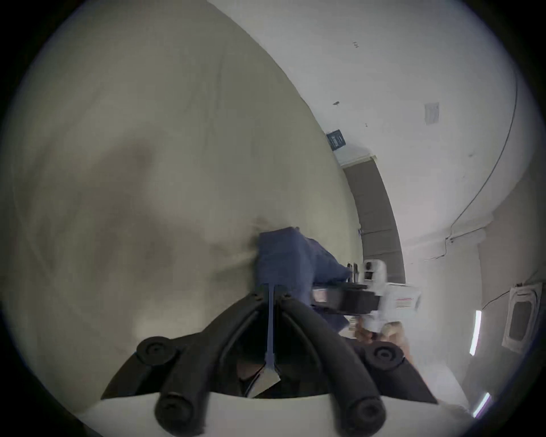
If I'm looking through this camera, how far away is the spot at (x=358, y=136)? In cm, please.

Depth: 107.2 centimetres.

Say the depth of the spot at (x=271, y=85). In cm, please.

Its depth is about 36.5 centimetres.

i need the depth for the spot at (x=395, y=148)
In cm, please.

About 109.4 centimetres from the camera.

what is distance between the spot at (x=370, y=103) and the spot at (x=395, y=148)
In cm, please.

It's about 56.1 centimetres.

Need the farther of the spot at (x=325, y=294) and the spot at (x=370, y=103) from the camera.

I'd go with the spot at (x=370, y=103).

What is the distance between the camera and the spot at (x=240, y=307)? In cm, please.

The camera is 7.8 centimetres from the spot at (x=240, y=307).

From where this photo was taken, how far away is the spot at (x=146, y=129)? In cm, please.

Around 9.1 centimetres.

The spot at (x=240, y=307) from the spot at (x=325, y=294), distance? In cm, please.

Approximately 18.1 centimetres.

